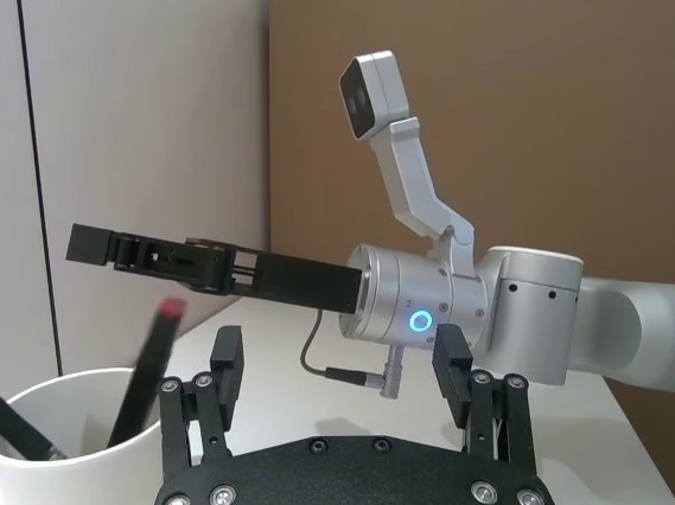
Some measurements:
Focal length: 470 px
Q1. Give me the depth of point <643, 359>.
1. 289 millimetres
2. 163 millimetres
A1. 1.

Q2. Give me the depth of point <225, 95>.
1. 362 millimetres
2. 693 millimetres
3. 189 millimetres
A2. 2.

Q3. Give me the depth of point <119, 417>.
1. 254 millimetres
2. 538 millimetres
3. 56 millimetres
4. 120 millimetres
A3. 1.

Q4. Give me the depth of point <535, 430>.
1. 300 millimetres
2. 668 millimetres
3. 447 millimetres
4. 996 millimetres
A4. 3.

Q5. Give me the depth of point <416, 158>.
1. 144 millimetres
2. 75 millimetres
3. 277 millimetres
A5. 3.

